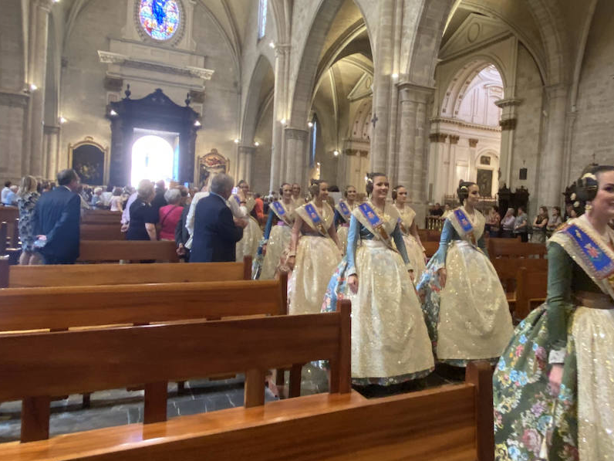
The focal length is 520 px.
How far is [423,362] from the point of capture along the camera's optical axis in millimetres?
4028

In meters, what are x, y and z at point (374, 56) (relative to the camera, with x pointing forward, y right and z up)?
(12.80, 1.71, 4.33)

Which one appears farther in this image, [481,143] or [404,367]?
[481,143]

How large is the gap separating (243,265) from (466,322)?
6.48 ft

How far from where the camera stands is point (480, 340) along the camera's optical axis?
4.42m

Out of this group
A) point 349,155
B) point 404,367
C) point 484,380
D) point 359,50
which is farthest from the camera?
point 349,155

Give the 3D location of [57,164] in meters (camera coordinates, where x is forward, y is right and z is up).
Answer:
(24.94, -10.69, 2.93)

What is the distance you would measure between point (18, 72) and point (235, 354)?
17.4 m

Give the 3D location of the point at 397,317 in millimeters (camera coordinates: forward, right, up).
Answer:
(3975, 707, -665)

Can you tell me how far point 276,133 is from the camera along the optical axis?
20499 mm

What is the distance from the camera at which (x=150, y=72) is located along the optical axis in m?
26.8

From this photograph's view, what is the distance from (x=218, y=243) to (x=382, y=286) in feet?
6.30

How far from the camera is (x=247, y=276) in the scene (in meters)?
4.00

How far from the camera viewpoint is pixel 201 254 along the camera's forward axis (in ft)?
17.3

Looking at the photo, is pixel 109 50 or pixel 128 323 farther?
pixel 109 50

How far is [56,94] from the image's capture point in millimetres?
24672

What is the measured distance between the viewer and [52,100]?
24.6 m

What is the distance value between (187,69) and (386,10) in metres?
17.4

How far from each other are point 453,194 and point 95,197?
15.0 metres

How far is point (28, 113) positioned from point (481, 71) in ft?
60.8

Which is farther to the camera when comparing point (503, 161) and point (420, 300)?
point (503, 161)

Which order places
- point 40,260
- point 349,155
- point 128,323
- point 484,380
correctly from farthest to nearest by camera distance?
point 349,155, point 40,260, point 128,323, point 484,380

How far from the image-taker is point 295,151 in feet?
66.3
